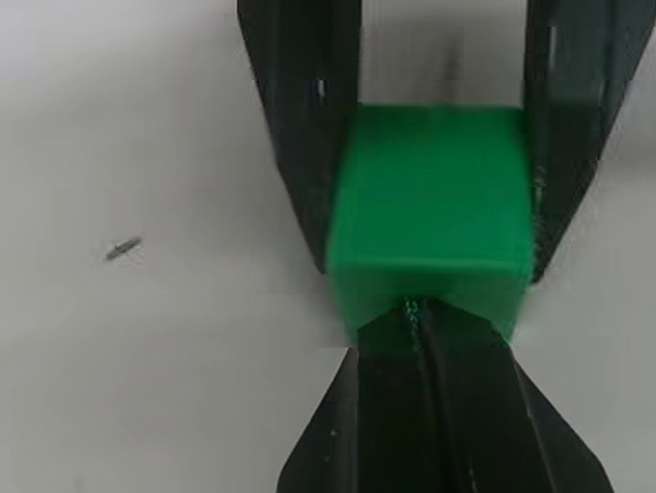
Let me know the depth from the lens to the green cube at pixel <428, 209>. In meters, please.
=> Around 0.091 m.
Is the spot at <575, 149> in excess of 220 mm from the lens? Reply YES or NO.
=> NO
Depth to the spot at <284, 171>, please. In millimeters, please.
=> Depth: 99 mm.
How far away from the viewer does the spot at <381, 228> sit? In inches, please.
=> Its depth is about 3.6 in.
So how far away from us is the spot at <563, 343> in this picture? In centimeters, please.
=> 10.6 cm from the camera.
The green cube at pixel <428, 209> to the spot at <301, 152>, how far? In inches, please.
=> About 0.8 in.
